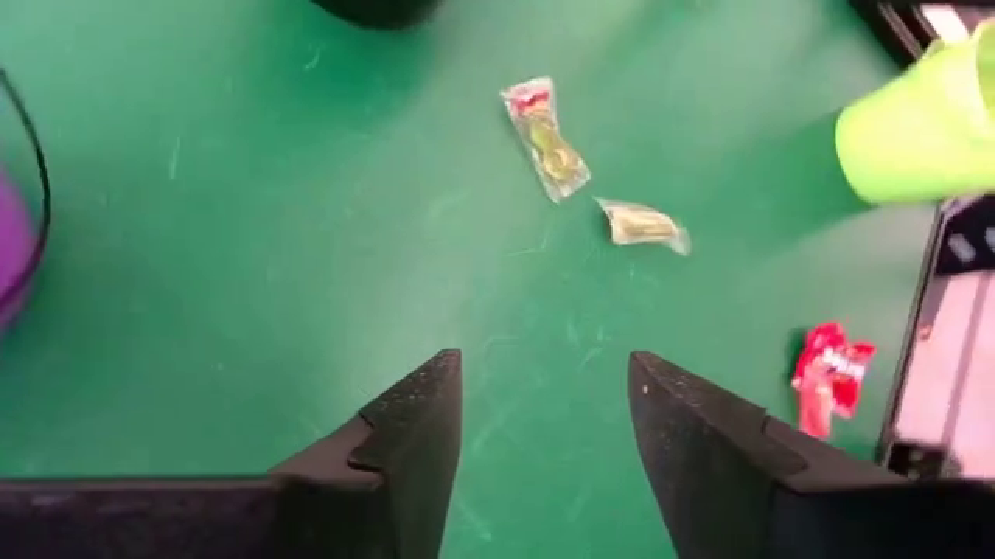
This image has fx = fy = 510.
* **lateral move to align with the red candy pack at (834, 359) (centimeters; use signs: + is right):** 27.1
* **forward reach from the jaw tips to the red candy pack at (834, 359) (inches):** 11.1
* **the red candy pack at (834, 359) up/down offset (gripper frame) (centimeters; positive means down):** 14.9
